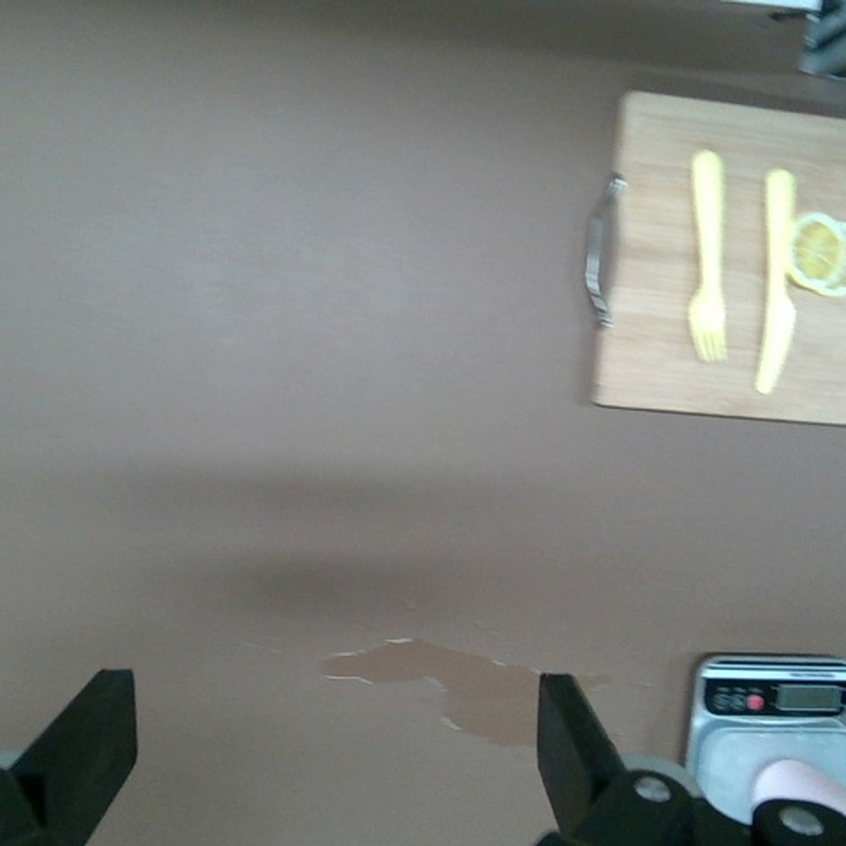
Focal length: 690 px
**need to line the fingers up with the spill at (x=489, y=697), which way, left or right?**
right

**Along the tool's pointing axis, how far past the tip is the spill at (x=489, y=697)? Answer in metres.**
0.380

